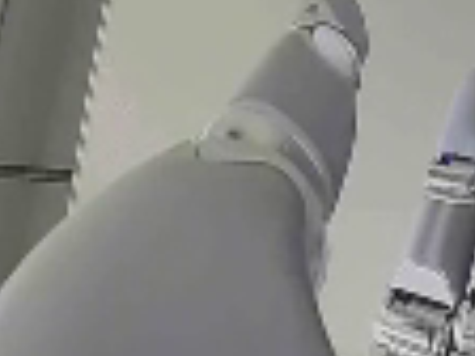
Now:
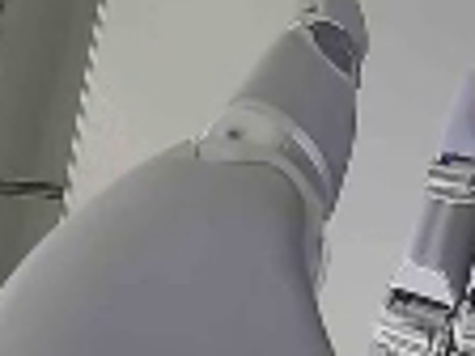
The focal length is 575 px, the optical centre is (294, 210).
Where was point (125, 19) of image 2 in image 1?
[132, 2]
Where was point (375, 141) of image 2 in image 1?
[380, 127]
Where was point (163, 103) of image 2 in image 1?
[171, 86]
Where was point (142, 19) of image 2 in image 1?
[149, 2]
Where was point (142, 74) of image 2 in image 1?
[149, 57]
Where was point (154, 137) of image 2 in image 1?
[162, 120]
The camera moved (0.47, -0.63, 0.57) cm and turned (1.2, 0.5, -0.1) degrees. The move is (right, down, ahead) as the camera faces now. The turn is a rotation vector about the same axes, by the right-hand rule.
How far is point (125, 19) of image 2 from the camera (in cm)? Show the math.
Match in image 1: (132, 2)
Lens distortion: too large to triangulate
Estimated depth: about 120.4 cm
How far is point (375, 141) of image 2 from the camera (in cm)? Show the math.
Match in image 1: (380, 127)
Lens distortion: too large to triangulate
Estimated depth: about 97.4 cm
